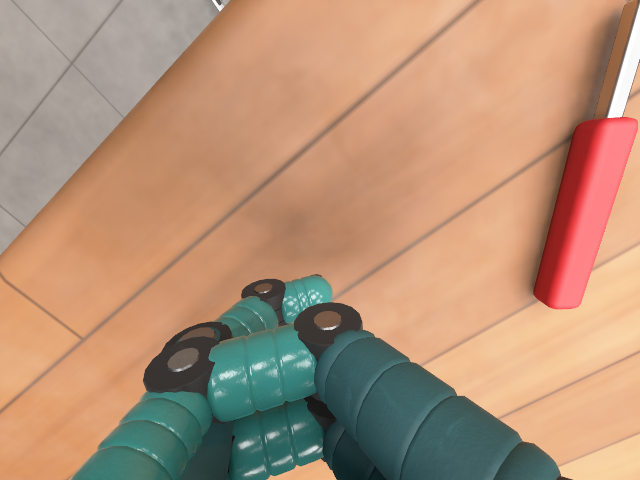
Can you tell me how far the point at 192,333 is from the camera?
82 mm

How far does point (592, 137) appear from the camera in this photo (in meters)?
0.12

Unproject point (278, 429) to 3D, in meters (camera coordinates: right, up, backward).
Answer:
(-0.010, -0.048, -0.066)

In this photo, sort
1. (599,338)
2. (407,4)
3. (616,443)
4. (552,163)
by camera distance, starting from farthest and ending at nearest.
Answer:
(616,443) → (599,338) → (552,163) → (407,4)

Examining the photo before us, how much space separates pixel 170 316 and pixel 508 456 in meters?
0.18

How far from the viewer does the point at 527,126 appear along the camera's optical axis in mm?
132

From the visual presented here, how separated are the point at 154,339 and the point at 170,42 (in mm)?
970

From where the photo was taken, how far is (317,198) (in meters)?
0.14

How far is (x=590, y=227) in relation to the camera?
0.427ft

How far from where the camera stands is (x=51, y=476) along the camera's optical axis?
0.748 feet

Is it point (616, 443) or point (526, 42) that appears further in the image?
point (616, 443)

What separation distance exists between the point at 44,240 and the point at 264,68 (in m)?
0.16

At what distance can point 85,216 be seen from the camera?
0.15 metres

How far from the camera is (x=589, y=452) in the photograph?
210 millimetres

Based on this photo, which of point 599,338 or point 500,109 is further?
point 599,338

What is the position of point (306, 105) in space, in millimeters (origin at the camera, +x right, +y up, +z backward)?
(-7, 66, -130)

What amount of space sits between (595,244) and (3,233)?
1.61 m

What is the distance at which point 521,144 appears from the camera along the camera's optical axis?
0.14 m

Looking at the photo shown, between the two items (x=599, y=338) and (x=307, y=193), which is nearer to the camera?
(x=307, y=193)

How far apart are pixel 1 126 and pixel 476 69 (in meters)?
1.40

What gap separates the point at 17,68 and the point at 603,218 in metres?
1.39

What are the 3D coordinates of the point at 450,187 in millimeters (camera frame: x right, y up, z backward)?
(71, 28, -142)

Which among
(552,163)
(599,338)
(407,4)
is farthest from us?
(599,338)
